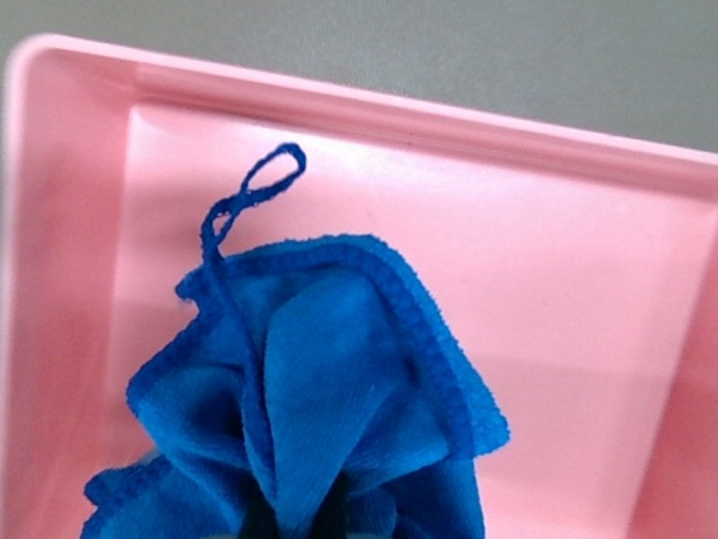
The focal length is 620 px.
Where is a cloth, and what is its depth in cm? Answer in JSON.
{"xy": [317, 367], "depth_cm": 14.3}
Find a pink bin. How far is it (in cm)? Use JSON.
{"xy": [645, 296], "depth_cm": 31.4}
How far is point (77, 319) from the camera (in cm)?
27.3
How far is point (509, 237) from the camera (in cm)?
30.5
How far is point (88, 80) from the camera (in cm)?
24.0
